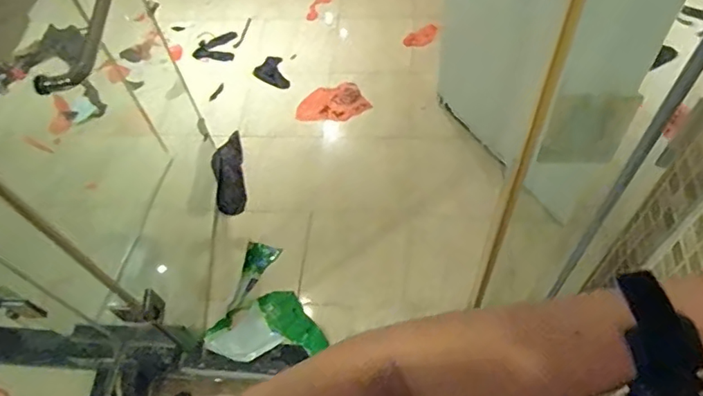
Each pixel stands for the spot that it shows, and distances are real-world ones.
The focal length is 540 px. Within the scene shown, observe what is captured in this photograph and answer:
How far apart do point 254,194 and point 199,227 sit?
0.664 feet

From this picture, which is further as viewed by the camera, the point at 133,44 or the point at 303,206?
the point at 133,44

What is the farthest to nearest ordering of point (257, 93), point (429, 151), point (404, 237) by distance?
point (257, 93) → point (429, 151) → point (404, 237)

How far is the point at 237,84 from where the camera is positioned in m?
2.03

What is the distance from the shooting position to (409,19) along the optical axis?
7.003 ft

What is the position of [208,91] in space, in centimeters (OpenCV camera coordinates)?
(-52.6, -39.4, 200.5)

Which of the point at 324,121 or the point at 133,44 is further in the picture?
the point at 133,44

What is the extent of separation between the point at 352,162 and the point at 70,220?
34.24 inches

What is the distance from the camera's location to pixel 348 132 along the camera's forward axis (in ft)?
6.07

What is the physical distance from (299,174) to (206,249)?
37.6 cm

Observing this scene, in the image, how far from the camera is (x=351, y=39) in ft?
6.91

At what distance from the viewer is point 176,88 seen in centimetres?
200.7

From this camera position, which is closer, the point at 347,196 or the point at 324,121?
the point at 347,196

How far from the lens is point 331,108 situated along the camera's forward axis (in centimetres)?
192.7

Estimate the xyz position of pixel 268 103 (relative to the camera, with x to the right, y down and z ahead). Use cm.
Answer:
(-29.8, -34.1, 196.4)

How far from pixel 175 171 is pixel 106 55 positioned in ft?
2.23

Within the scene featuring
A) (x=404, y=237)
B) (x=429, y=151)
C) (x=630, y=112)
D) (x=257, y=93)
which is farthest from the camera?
(x=257, y=93)

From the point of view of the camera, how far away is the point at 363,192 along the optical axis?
171.0 cm

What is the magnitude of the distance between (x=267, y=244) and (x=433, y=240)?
496 millimetres

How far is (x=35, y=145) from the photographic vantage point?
1949 millimetres

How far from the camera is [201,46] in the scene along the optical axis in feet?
6.79

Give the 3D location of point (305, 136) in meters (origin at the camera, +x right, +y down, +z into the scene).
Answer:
(-0.158, -0.213, 1.869)

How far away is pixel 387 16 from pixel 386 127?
0.58 metres
